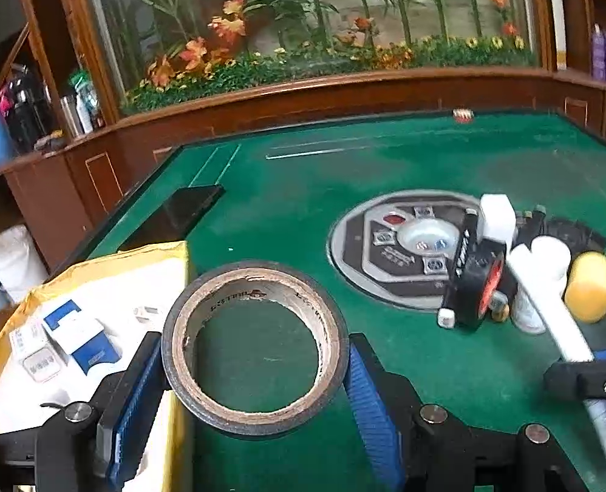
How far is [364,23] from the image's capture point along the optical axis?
46.43 inches

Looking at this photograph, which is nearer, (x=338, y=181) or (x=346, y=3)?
(x=338, y=181)

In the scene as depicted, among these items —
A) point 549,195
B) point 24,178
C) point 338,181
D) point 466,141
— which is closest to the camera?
point 549,195

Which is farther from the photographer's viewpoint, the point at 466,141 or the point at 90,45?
the point at 90,45

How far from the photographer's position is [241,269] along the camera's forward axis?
4.75 inches

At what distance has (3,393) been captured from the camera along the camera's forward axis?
218 mm

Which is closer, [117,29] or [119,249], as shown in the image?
[119,249]

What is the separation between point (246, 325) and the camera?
0.279m

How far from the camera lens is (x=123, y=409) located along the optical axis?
0.228 ft

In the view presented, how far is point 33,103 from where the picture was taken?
1.281 m

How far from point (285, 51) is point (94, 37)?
77.1cm

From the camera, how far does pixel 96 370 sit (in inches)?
9.32

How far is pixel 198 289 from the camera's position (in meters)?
0.115

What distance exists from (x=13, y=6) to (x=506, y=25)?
2430 millimetres

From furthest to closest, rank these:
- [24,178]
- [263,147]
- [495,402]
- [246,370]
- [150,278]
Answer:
[24,178] → [263,147] → [150,278] → [246,370] → [495,402]

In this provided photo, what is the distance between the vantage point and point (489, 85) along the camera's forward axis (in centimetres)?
116.4

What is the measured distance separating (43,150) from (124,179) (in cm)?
38.6

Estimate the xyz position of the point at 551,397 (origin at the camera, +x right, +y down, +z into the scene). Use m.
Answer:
(0.159, 0.093, 0.182)

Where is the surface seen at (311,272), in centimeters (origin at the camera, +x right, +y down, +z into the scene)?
(0.7, 2.3, 32.4)

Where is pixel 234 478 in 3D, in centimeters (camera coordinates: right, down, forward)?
(-3.4, 12.9, 17.5)

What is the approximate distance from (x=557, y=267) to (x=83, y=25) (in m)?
1.623

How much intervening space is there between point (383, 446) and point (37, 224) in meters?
1.832

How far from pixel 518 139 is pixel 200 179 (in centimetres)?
52.2
